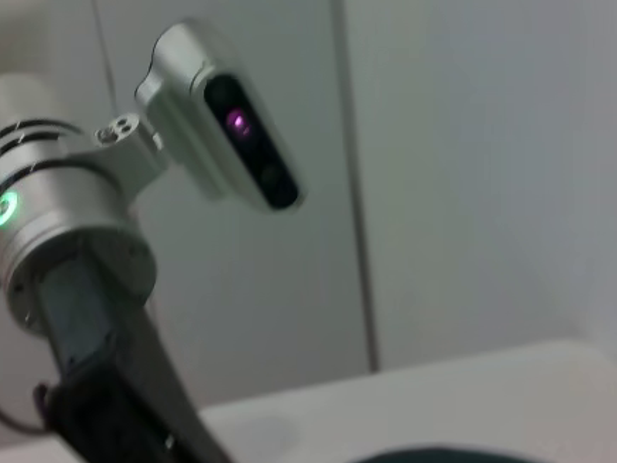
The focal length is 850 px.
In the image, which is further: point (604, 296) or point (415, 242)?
point (415, 242)

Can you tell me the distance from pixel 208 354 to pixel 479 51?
875 mm

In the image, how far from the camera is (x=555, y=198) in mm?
723

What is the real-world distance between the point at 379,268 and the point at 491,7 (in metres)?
0.663

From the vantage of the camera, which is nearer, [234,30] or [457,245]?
[457,245]

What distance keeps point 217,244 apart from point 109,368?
117.8cm

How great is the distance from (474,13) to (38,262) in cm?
57.1

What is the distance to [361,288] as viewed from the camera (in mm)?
1490

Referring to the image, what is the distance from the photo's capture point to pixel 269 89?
1.374m

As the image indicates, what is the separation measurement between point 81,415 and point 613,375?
55.4cm

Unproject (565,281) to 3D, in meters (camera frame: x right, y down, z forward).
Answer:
(0.223, 0.043, 0.749)

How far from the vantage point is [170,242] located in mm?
1446

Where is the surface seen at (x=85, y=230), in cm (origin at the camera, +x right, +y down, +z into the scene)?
(-8.7, -0.1, 33.4)

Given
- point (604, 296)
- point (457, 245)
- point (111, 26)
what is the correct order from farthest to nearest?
point (111, 26) → point (457, 245) → point (604, 296)

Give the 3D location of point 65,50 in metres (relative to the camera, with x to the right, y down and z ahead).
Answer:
(-0.380, -0.284, 1.335)

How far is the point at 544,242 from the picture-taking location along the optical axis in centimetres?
76.8

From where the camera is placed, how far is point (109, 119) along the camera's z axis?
1372 millimetres

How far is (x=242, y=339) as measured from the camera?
1504mm

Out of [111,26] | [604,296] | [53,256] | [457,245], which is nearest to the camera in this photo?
[53,256]

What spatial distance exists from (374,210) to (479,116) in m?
0.496

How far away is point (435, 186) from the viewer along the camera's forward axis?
1.019 meters

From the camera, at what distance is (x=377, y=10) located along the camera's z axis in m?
1.077

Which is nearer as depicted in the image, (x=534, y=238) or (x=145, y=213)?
(x=534, y=238)
